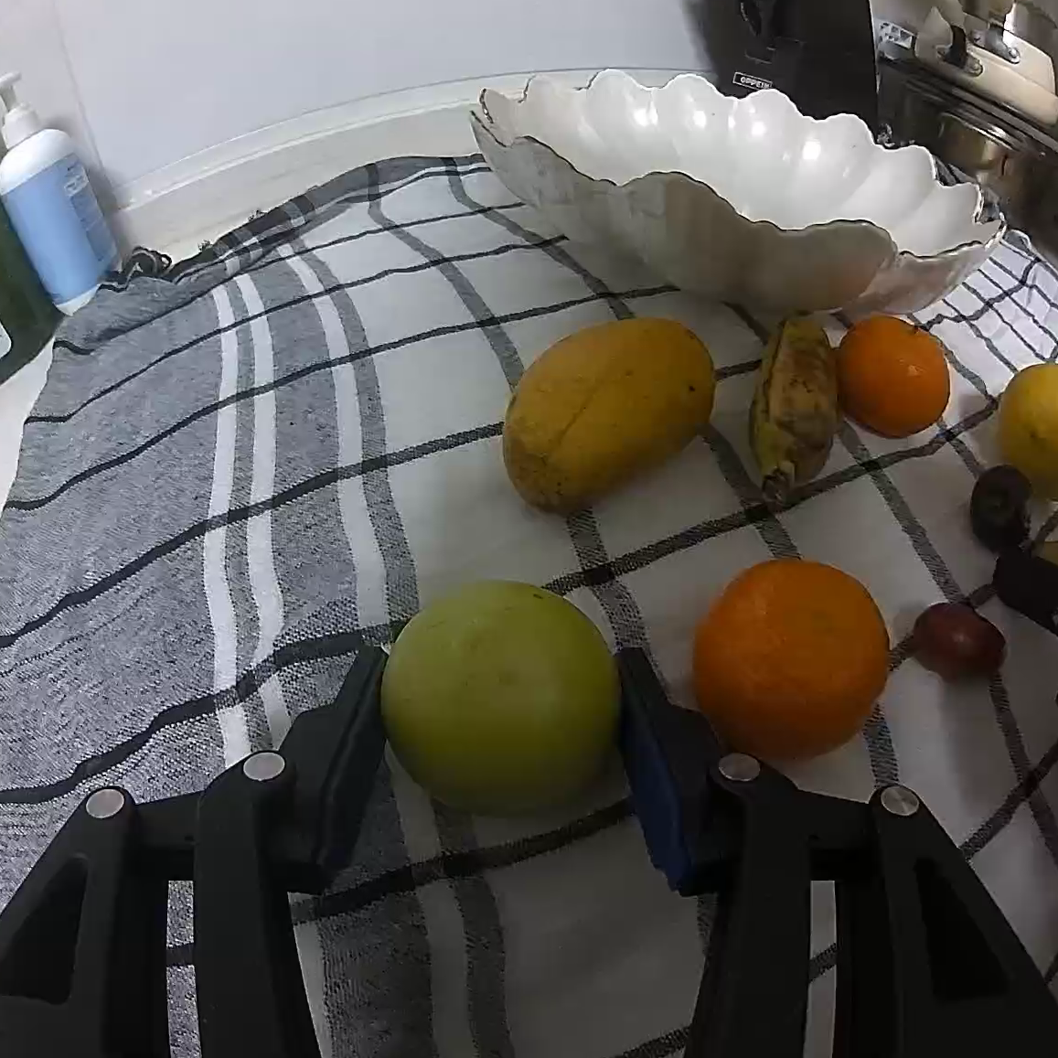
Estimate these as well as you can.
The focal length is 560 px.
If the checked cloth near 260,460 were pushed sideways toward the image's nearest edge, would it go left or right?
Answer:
left
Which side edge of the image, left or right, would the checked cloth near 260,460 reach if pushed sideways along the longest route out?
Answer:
right
